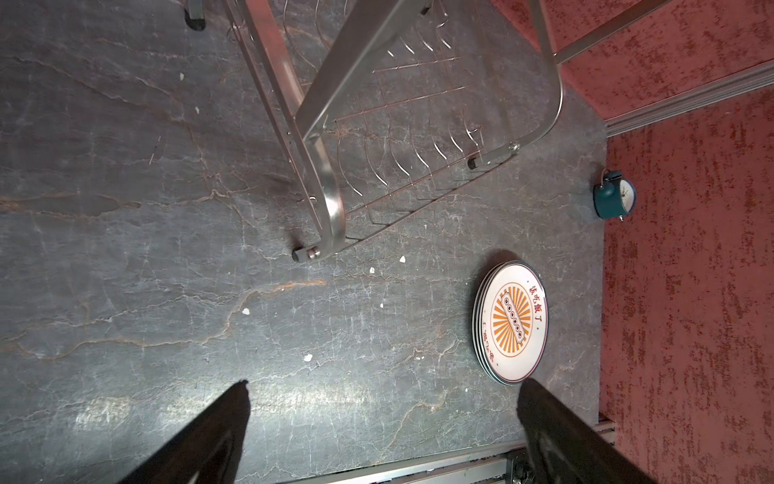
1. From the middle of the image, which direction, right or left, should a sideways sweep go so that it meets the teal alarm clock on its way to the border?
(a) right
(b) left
a
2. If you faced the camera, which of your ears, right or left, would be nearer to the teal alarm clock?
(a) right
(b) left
b
